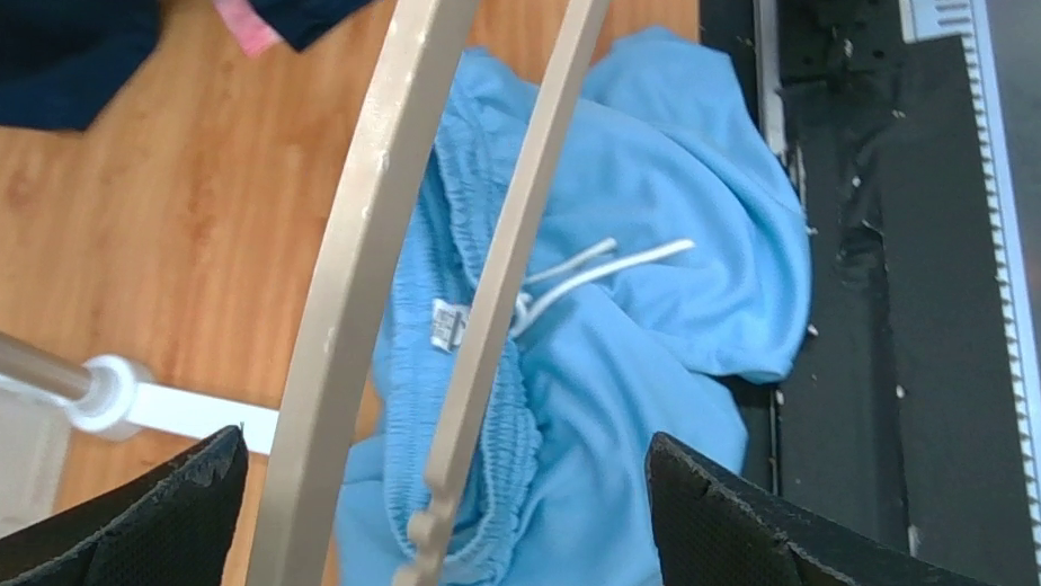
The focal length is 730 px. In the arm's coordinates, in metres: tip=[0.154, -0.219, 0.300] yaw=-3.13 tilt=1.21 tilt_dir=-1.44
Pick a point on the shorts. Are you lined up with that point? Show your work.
Shorts: pixel (615, 355)
Spot straight below the gripper: (585, 544)
Gap right in the picture ~ 0.021 m
Gap up in the picture ~ 0.099 m
Picture right, in the arm's axes = (cos(yaw), sin(yaw)) = (cos(-3.13), sin(-3.13)) = (-1.000, -0.012)
Picture up, in the arm's axes = (-sin(yaw), cos(yaw)) = (0.012, -1.000)
Move = gap right * picture right + gap up * picture up = 0.021 * (-1.000, -0.012) + 0.099 * (0.012, -1.000) = (-0.020, -0.099) m
Target = tip + move = (0.154, -0.219) + (-0.020, -0.099) = (0.134, -0.318) m
Length of the move = sqrt((-0.020)**2 + (-0.099)**2) = 0.101 m
Lined up (within 0.02 m)? 0.101 >= 0.02, so no
